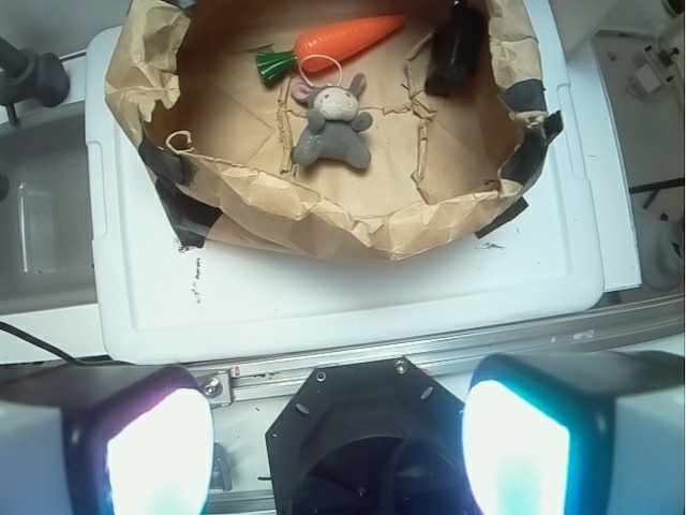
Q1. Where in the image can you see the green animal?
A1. The camera can't see the green animal from here.

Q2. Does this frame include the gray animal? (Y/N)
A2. Y

